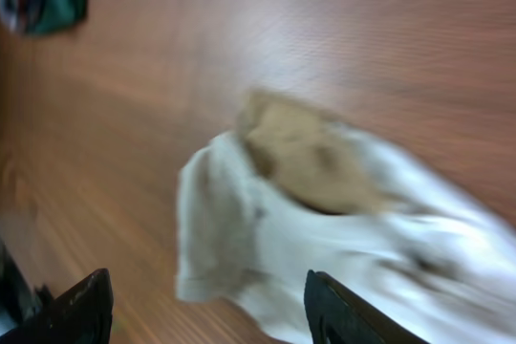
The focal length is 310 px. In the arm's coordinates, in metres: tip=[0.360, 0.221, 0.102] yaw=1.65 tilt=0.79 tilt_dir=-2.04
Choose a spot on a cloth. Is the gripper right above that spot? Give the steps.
Cloth: at (427, 257)
Where the gripper would land: (345, 222)
Error right in the image ~ 0.042 m
Error up in the image ~ -0.013 m
Image right, in the arm's axes = (cos(yaw), sin(yaw)) = (cos(1.65), sin(1.65)) = (-0.079, 0.997)
Image up, in the arm's axes = (-sin(yaw), cos(yaw)) = (-0.997, -0.079)
Move = error right * image right + error up * image up = 0.042 * (-0.079, 0.997) + (-0.013) * (-0.997, -0.079) = (0.010, 0.043) m
Target = tip + move = (0.360, 0.221) + (0.010, 0.043) = (0.370, 0.264) m
Length of the move = sqrt(0.010**2 + 0.043**2) = 0.044 m
Lined up (within 0.02 m)? 0.044 >= 0.02, so no
